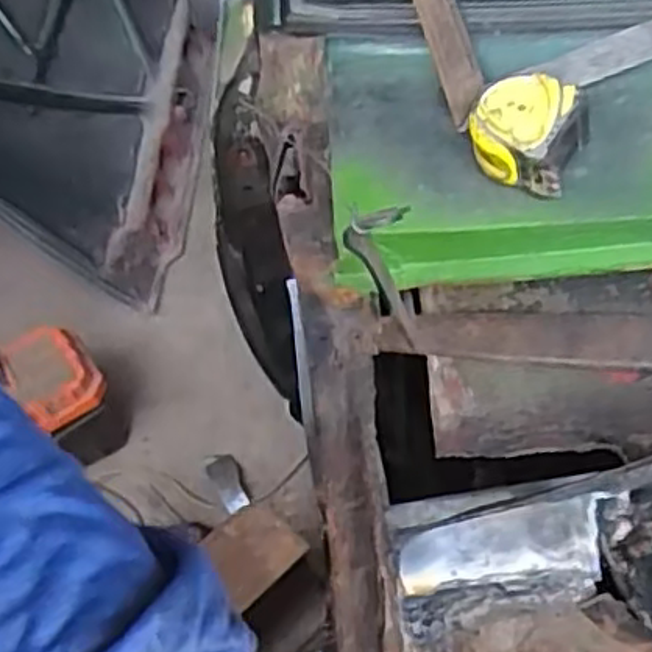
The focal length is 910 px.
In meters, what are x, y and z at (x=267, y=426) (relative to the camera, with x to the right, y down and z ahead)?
(-0.100, 0.179, 1.649)

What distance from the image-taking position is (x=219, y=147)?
77.4 cm

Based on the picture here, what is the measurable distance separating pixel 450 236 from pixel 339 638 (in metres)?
0.245

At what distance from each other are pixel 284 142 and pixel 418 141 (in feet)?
0.434

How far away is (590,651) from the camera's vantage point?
470 millimetres

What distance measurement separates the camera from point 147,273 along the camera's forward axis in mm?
1981

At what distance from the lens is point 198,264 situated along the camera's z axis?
2.066m

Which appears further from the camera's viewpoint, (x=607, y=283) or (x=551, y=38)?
(x=607, y=283)

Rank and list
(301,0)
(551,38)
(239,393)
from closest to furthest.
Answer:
(551,38), (301,0), (239,393)

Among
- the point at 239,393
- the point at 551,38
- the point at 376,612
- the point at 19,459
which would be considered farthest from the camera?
the point at 239,393

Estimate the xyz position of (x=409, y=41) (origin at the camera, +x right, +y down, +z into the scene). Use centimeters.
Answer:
(5.8, -19.5, 63.0)

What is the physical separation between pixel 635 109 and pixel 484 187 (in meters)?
0.110

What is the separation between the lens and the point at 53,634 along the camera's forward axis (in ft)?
0.915

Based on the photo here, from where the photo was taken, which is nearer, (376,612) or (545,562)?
(376,612)

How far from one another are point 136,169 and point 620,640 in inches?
70.47

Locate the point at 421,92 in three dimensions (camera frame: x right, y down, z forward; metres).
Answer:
(0.066, -0.157, 0.619)

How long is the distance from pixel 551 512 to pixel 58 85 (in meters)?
1.646

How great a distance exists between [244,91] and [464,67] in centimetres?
21.0

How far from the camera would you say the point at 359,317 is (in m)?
0.581

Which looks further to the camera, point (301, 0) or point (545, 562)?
point (301, 0)

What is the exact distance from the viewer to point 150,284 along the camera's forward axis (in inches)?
78.04

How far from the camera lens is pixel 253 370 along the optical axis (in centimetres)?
171.4

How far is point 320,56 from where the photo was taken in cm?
68.0
